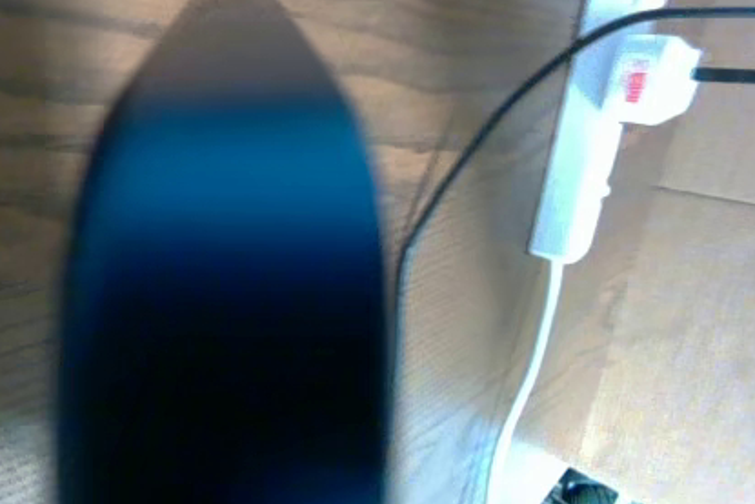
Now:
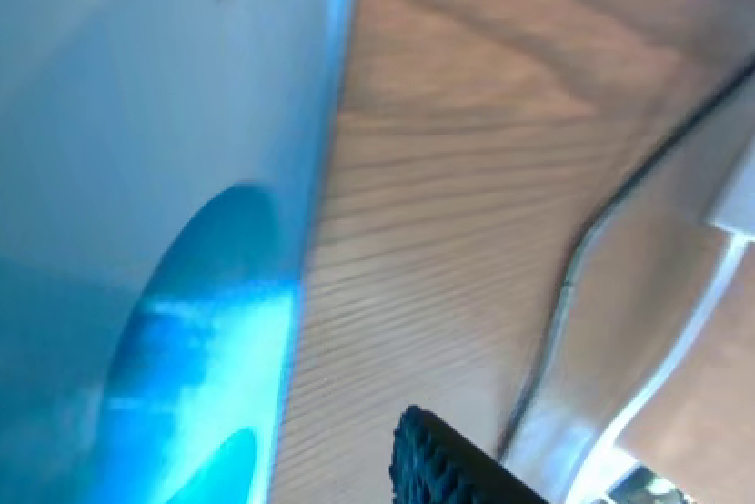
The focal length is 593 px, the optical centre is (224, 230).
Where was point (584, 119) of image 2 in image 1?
[386, 204]
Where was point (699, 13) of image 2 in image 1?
[450, 125]
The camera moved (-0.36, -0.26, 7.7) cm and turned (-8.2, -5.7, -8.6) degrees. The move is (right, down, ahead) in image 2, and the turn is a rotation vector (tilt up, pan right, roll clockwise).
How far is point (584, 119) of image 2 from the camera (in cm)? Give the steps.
Match in image 1: (386, 204)
Lens distortion: small
Without the rotation = (386, 204) rotated by (8.2, 5.7, 8.6) degrees = (463, 146)
Shift in x = 463 - 584 = -121 px
Pixels from centre = 463 - 224 = 239 px
Depth = (focal length · move right - pixels from centre · move ahead) / shift = (593 · (-0.36) - 239 · 7.7) / (-121) = (-213.48 - 1840.3) / (-121) = -2053.78 / (-121) = 17.0 cm
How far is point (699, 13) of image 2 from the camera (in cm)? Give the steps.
Match in image 1: (450, 125)
Lens distortion: small
Without the rotation = (450, 125) rotated by (8.2, 5.7, 8.6) degrees = (551, 71)
Shift in x = 551 - 699 = -148 px
Pixels from centre = 551 - 224 = 327 px
Depth = (focal length · move right - pixels from centre · move ahead) / shift = (593 · (-0.36) - 327 · 7.7) / (-148) = (-213.48 - 2517.9) / (-148) = -2731.38 / (-148) = 18.5 cm
